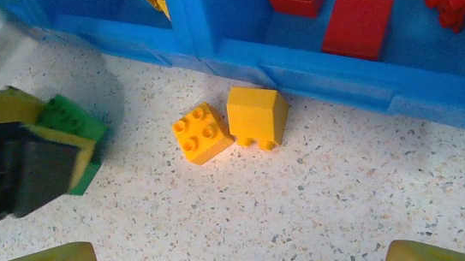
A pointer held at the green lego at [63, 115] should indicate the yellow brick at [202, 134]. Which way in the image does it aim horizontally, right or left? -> right
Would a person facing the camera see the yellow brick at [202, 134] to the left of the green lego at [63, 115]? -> yes
